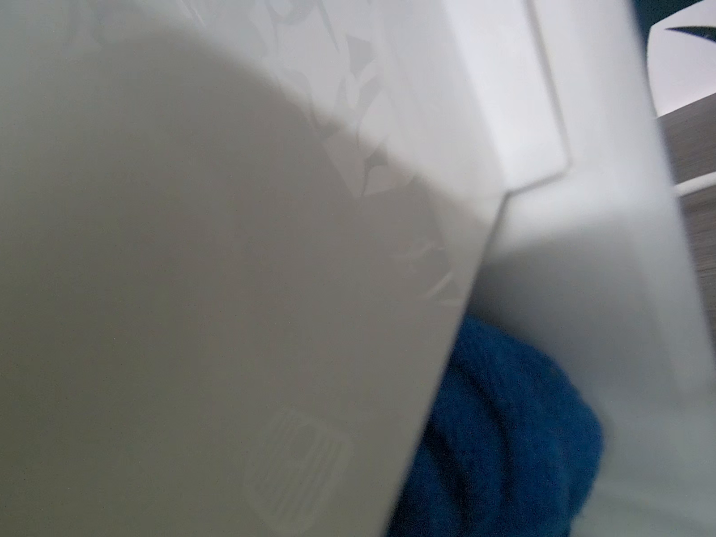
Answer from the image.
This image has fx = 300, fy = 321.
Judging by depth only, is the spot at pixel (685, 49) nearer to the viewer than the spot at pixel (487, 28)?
Nope.
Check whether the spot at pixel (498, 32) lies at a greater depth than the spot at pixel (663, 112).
Nope.
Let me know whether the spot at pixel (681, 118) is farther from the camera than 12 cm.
Yep.
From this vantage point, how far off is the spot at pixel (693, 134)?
24.7 cm.
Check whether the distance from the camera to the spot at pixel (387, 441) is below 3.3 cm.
Nope.
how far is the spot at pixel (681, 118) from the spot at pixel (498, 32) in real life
34.9 cm.
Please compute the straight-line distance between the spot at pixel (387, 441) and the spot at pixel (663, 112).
43.6 cm.
